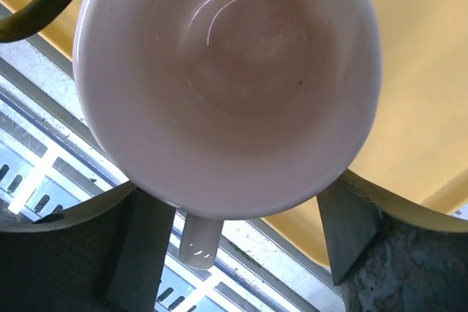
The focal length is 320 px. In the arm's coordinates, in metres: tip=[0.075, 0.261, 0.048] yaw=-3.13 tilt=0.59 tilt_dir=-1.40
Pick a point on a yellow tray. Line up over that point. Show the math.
Yellow tray: pixel (422, 46)
Spot straight below the gripper: (254, 135)
Offset right in the picture: about 0.088 m
Offset up in the picture: about 0.052 m
Picture right, in the arm's axes = (cos(yaw), sin(yaw)) = (cos(-3.13), sin(-3.13)) = (-1.000, -0.012)
Picture up, in the arm's axes = (-sin(yaw), cos(yaw)) = (0.012, -1.000)
Move = offset right * picture right + offset up * picture up = 0.088 * (-1.000, -0.012) + 0.052 * (0.012, -1.000) = (-0.087, -0.053) m
Target = tip + move = (0.075, 0.261) + (-0.087, -0.053) = (-0.012, 0.208) m
Length of the move = sqrt((-0.087)^2 + (-0.053)^2) = 0.102 m
Lined up already (within 0.02 m)? 0.102 >= 0.02, so no
